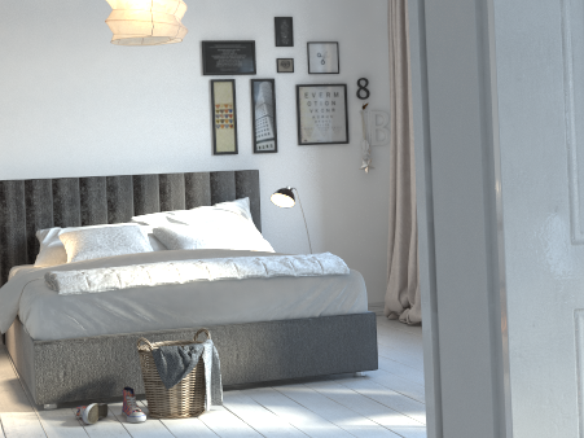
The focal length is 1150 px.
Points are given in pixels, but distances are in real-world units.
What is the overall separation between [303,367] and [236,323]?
0.40 m

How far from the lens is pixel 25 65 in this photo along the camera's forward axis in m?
7.26

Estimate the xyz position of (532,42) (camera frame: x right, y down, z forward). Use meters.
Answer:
(0.42, -0.31, 2.00)

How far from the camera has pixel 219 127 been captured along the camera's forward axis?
764 cm

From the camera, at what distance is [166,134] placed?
755cm

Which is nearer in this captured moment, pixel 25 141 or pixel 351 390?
pixel 351 390

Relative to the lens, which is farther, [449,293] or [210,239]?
[210,239]

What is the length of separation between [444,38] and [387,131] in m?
5.84

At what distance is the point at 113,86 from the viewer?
7435 mm

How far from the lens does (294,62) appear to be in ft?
25.6

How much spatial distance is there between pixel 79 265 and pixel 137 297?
2.86ft

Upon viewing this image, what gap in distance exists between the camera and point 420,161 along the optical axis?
7.64 ft

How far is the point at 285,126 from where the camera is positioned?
7.79m

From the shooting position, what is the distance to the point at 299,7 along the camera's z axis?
7804mm

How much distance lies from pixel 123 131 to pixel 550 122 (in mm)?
5689

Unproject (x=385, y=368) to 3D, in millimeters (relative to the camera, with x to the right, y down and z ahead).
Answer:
(477, 762, 5905)

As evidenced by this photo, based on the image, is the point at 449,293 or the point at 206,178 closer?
the point at 449,293

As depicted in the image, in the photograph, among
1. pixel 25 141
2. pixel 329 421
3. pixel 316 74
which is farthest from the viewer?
pixel 316 74

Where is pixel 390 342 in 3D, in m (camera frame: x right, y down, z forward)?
(0.58, 0.72, 6.76)

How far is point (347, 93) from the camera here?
792 centimetres

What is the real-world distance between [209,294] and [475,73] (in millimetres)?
3461

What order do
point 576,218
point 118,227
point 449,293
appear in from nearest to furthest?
point 576,218 < point 449,293 < point 118,227

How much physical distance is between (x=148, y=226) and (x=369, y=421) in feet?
9.06
